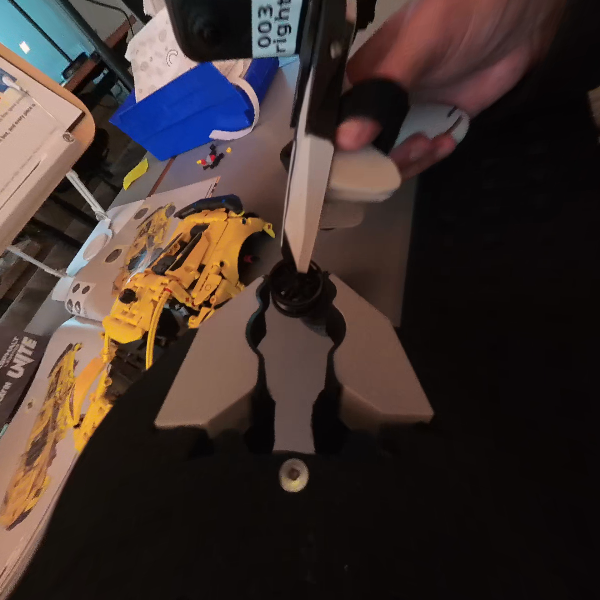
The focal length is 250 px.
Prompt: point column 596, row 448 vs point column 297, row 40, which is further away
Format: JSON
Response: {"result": "point column 297, row 40"}

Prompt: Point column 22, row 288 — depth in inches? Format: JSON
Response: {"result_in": 110}

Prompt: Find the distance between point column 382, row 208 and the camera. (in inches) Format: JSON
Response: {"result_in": 9}

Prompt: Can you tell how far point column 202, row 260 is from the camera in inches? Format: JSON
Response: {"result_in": 9}

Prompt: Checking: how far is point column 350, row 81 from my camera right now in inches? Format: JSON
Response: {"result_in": 5}

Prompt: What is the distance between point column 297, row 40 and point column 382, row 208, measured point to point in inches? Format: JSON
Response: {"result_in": 5}

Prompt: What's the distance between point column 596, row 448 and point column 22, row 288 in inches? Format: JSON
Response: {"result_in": 166}

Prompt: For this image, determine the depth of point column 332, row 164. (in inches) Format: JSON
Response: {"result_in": 5}

